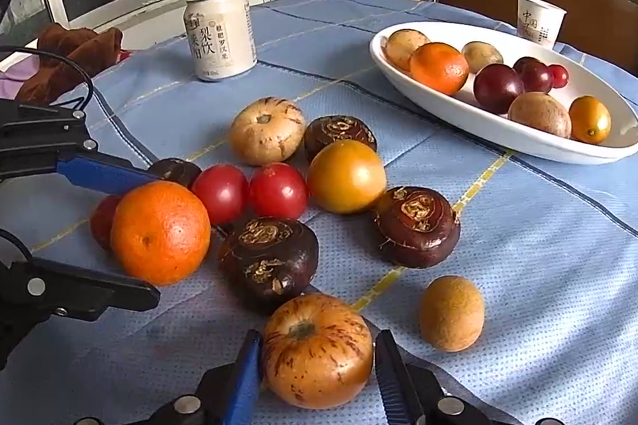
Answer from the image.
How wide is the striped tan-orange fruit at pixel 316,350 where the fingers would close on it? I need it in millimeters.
35mm
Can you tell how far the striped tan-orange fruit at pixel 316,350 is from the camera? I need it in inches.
4.0in
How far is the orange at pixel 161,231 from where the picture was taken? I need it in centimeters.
13.1cm
